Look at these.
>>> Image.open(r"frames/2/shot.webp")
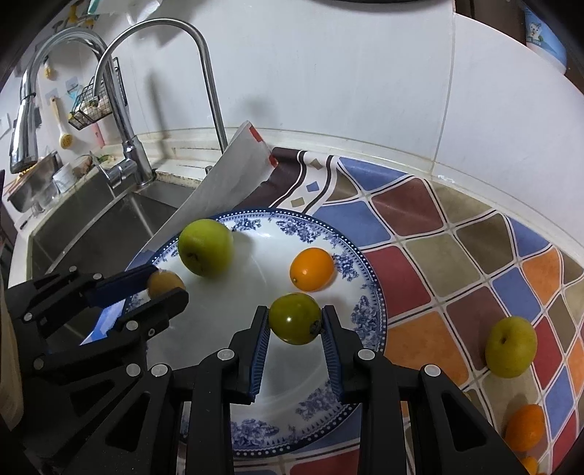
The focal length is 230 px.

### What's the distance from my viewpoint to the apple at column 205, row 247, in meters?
About 0.166 metres.

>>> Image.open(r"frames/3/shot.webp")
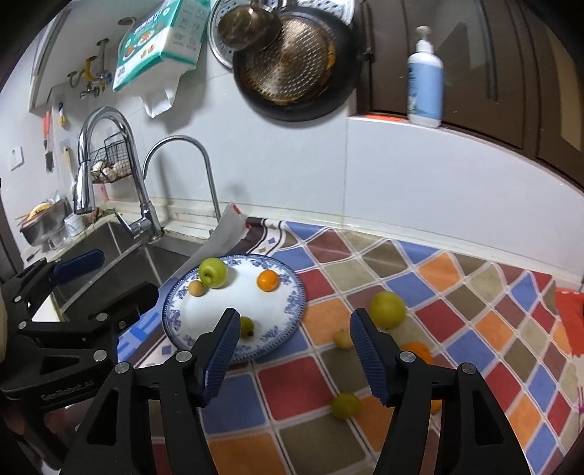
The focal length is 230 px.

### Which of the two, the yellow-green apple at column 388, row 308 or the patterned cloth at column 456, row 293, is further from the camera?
The patterned cloth.

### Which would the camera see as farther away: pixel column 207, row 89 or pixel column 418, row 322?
Pixel column 207, row 89.

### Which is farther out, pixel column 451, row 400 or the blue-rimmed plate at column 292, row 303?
The blue-rimmed plate at column 292, row 303.

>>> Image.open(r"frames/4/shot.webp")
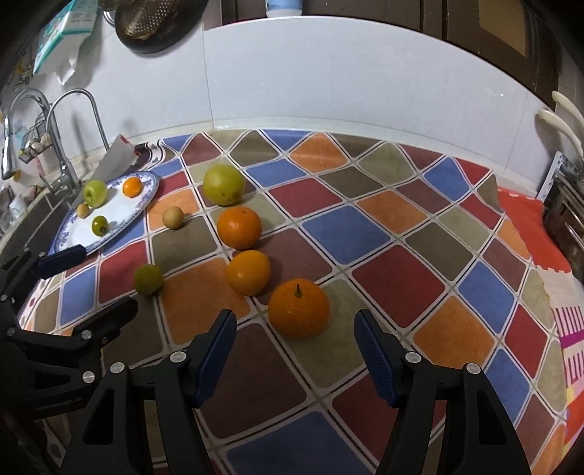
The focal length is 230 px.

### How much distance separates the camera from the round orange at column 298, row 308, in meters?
About 0.134 metres.

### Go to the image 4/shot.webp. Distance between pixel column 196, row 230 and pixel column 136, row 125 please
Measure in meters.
About 0.395 metres.

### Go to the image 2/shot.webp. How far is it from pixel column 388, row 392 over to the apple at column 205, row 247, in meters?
About 0.155 metres.

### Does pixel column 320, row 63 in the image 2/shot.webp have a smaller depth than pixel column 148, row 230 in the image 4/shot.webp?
Yep.

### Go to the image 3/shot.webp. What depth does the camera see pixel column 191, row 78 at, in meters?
About 0.355 metres.

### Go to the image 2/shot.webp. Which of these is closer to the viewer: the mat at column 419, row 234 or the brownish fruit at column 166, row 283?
The brownish fruit.

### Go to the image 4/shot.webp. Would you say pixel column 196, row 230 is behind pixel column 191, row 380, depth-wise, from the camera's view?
Yep.

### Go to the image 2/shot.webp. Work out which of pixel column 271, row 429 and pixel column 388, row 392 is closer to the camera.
Pixel column 388, row 392.

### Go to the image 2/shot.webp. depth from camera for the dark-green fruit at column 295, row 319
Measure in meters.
About 0.108 metres.

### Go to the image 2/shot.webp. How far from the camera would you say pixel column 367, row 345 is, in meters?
About 0.136 metres.

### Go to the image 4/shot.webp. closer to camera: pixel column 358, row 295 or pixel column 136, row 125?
Pixel column 358, row 295.

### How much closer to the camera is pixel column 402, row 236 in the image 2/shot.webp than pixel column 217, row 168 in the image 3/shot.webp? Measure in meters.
0.257 metres.

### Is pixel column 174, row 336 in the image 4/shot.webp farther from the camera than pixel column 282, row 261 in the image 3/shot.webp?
Nope.

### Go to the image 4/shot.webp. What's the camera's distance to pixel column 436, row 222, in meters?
About 0.239 metres.

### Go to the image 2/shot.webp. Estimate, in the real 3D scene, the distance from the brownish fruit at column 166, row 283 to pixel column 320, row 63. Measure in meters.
About 0.266 metres.

